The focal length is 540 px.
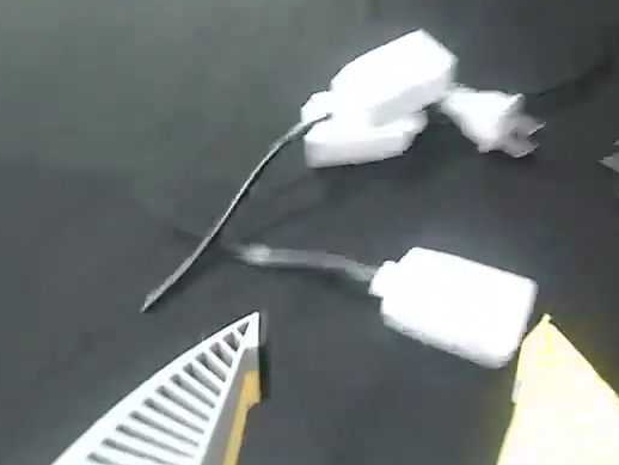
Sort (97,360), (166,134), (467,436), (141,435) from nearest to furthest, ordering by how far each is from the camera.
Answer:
1. (141,435)
2. (467,436)
3. (97,360)
4. (166,134)

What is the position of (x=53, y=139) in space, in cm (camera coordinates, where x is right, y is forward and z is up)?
(-13.6, 28.8, 4.9)

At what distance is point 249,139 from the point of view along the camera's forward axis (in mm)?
259

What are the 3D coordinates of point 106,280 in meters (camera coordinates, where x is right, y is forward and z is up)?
(-0.088, 0.235, -0.021)

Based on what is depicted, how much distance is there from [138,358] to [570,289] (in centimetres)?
16.4

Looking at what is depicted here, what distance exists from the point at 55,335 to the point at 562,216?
210 millimetres

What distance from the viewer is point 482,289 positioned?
17.9cm

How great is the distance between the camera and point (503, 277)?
0.595 feet

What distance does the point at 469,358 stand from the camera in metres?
0.185

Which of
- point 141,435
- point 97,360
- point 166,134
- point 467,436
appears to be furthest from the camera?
point 166,134

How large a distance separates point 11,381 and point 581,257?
227 millimetres

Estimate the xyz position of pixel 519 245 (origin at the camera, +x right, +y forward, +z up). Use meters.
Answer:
(0.079, 0.205, -0.005)

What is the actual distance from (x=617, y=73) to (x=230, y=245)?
0.622ft

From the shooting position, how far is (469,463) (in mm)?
171

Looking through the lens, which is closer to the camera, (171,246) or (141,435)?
(141,435)

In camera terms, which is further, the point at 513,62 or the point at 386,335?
the point at 513,62

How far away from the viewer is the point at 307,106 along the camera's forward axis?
0.239 metres

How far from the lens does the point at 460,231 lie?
0.698 feet

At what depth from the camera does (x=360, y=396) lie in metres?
0.188

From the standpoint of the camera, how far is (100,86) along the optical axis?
0.302 m

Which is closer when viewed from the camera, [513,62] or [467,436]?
[467,436]

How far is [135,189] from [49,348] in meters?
0.080

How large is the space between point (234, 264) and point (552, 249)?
4.88 inches
